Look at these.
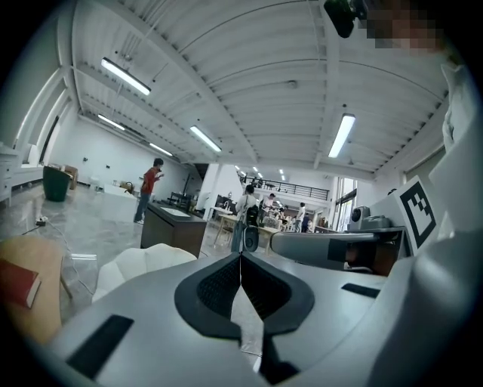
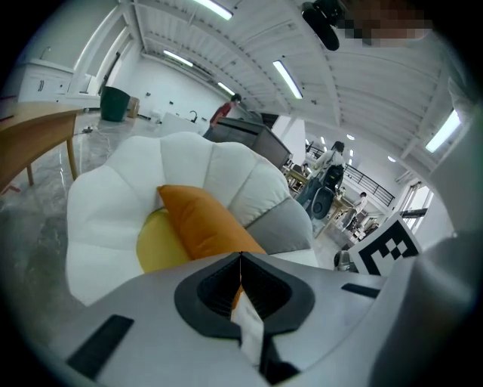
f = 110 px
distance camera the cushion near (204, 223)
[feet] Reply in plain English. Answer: About 0.8 ft from the camera.
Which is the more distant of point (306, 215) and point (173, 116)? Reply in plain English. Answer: Point (173, 116) lies farther out.
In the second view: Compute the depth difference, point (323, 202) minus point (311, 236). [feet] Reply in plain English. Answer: Point (323, 202) is 3.3 ft farther back.
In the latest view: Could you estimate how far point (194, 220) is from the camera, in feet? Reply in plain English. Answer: Approximately 0.8 ft.
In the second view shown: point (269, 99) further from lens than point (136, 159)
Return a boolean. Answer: true
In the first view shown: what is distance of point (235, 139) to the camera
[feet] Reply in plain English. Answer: It's roughly 10.5 ft from the lens.
